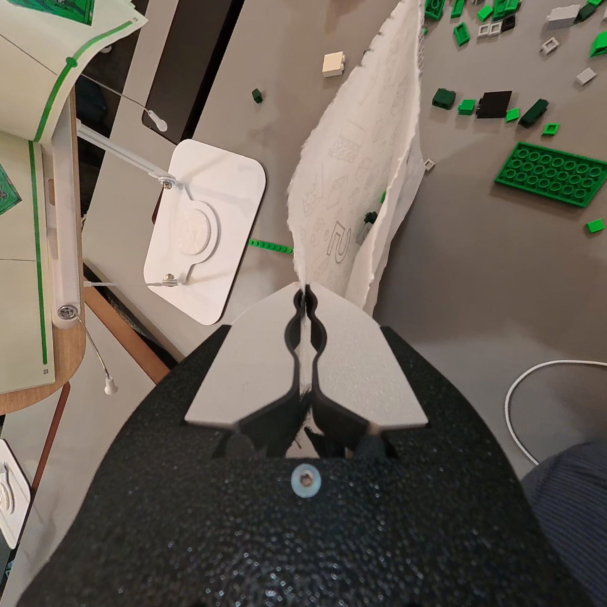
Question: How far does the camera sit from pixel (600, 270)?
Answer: Pixel (600, 270) appears at a camera distance of 19.4 cm.

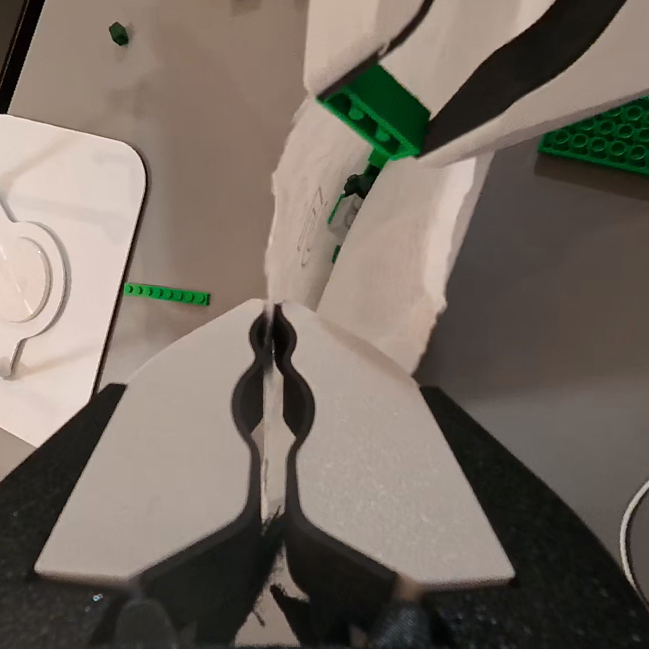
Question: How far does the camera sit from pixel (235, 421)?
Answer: Pixel (235, 421) appears at a camera distance of 8.6 cm.

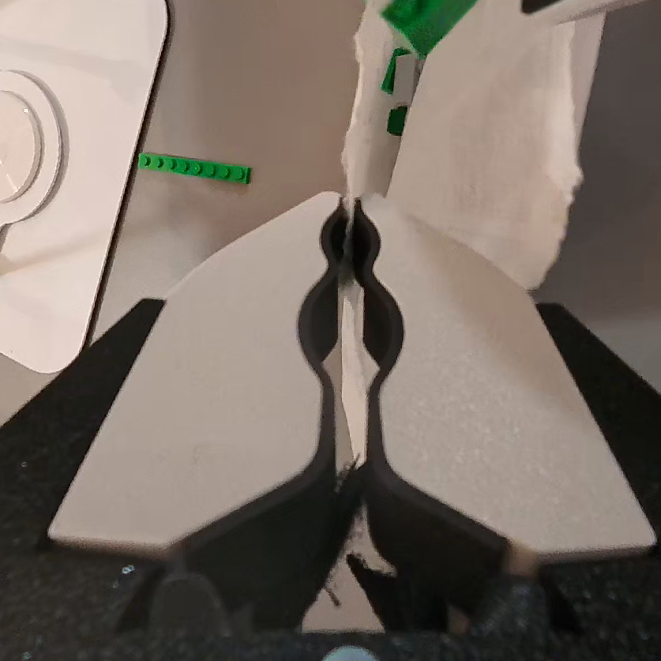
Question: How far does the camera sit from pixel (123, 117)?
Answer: Pixel (123, 117) appears at a camera distance of 32.3 cm.

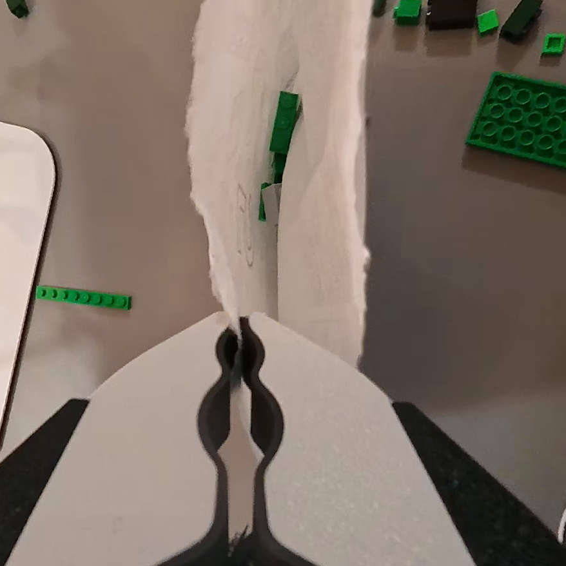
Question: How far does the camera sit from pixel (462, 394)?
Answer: Pixel (462, 394) appears at a camera distance of 25.6 cm.

